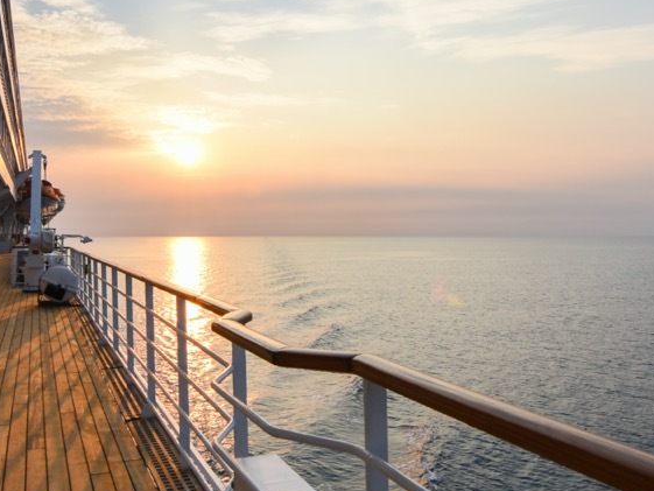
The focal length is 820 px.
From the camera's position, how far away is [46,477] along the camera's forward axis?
4.01 m

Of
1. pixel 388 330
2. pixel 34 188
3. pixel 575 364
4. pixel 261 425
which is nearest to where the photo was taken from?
pixel 261 425

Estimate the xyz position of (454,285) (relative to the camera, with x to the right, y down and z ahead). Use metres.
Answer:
(9.81, 3.06, 63.60)

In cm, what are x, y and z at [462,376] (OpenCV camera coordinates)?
(377, 365, 2300)

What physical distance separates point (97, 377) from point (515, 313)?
36242 millimetres

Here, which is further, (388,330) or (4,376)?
(388,330)

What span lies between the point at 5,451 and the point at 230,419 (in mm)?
2006

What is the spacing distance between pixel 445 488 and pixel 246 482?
1108cm

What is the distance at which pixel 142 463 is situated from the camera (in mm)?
4208

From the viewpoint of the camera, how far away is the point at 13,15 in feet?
78.2

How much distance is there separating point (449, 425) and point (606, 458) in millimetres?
16043

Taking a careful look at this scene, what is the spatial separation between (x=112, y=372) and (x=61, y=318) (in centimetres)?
442

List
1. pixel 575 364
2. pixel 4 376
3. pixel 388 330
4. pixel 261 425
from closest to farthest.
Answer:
pixel 261 425 → pixel 4 376 → pixel 575 364 → pixel 388 330

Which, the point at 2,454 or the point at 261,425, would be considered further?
the point at 2,454

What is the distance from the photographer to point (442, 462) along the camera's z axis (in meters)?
13.9

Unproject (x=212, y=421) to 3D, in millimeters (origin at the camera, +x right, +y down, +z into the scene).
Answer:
(-2144, 3291, 15353)

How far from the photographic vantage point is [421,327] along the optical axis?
34.5 meters

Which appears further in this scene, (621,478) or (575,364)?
(575,364)

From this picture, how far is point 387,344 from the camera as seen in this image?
93.9 feet

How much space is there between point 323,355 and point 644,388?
2202 cm

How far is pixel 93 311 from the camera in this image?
969 centimetres

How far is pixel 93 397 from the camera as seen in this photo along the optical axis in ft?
19.0

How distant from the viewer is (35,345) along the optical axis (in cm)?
834
